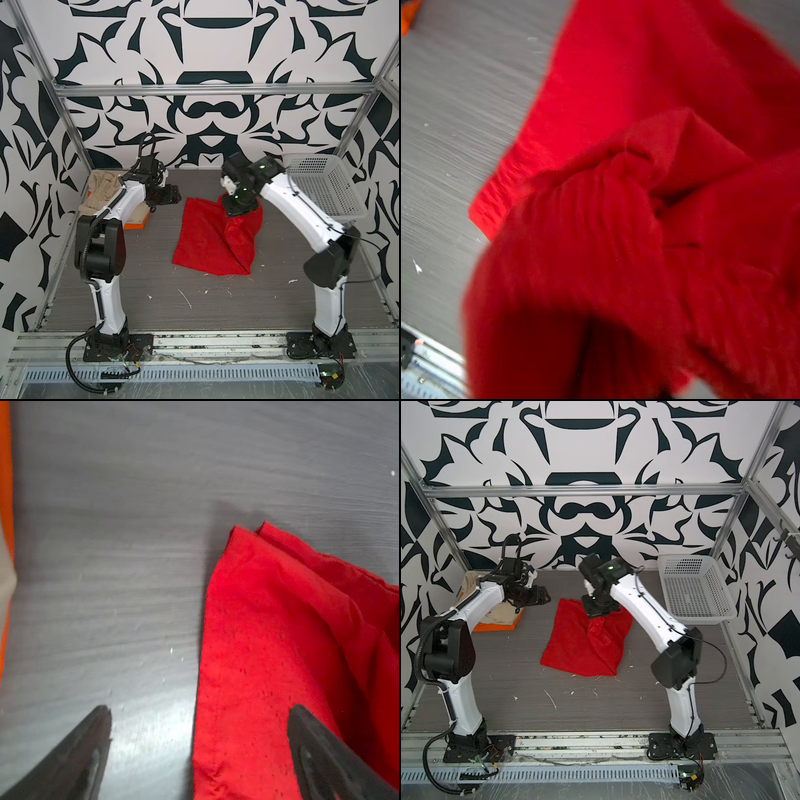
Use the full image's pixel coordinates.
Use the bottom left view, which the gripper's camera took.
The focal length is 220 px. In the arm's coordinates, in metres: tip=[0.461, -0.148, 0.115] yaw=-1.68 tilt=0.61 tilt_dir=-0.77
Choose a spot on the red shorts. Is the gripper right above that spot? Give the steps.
Red shorts: at (319, 643)
Going straight down, the gripper lands at: (147, 660)
Error right in the picture ≈ 0.185 m
Error up in the picture ≈ 0.000 m
Picture right, in the arm's axes = (cos(yaw), sin(yaw)) = (cos(-1.68), sin(-1.68)) = (-0.109, -0.994)
Picture up, in the arm's axes = (-sin(yaw), cos(yaw)) = (0.994, -0.109)
Move = error right × picture right + error up × picture up = 0.185 × (-0.109, -0.994) + 0.000 × (0.994, -0.109) = (-0.020, -0.184) m
New position = tip + move = (0.461, -0.148) + (-0.020, -0.184) = (0.441, -0.332) m
Distance to move = √((-0.020)² + (-0.184)²) = 0.185 m
Lined up (within 0.02 m)? 0.185 ≥ 0.02, so no
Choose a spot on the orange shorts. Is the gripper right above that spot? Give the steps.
Orange shorts: at (0, 470)
Going straight down, the gripper lands at: (147, 660)
Error right in the picture ≈ -0.086 m
Error up in the picture ≈ 0.115 m
Picture right, in the arm's axes = (cos(yaw), sin(yaw)) = (cos(-1.68), sin(-1.68)) = (-0.109, -0.994)
Picture up, in the arm's axes = (-sin(yaw), cos(yaw)) = (0.994, -0.109)
Move = error right × picture right + error up × picture up = -0.086 × (-0.109, -0.994) + 0.115 × (0.994, -0.109) = (0.124, 0.073) m
New position = tip + move = (0.461, -0.148) + (0.124, 0.073) = (0.585, -0.075) m
Distance to move = √(0.124² + 0.073²) = 0.144 m
Lined up (within 0.02 m)? 0.144 ≥ 0.02, so no
